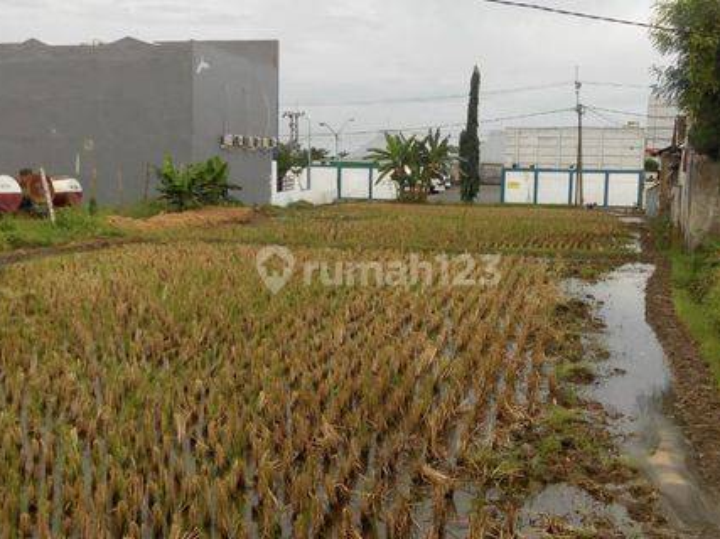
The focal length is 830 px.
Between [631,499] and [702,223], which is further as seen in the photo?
[702,223]

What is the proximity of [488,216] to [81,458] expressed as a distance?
72.1 ft

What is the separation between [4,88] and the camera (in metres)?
23.7

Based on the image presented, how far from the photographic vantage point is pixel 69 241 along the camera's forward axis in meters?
15.6

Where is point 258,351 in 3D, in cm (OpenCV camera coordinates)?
(-84, 68, 691)

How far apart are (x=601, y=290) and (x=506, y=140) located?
49.3 metres

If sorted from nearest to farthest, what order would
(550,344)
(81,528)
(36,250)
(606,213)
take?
(81,528), (550,344), (36,250), (606,213)

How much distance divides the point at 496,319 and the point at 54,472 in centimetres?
545

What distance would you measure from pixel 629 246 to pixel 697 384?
11476 millimetres

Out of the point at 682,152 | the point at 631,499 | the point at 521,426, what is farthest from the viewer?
the point at 682,152

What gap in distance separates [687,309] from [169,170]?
1417 cm

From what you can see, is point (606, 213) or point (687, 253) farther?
point (606, 213)

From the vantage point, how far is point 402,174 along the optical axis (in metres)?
37.3

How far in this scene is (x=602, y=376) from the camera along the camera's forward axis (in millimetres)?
7070

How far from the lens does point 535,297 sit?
33.8 ft

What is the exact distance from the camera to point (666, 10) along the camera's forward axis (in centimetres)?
1406

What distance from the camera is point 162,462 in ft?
14.8

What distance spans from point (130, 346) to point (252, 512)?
3272mm

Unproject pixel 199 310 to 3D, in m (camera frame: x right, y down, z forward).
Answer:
(-1.66, 0.43, 8.65)

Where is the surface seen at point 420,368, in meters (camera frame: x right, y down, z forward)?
(0.49, 0.79, 6.67)

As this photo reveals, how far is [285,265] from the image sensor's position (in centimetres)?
1262

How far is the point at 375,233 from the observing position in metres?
18.3
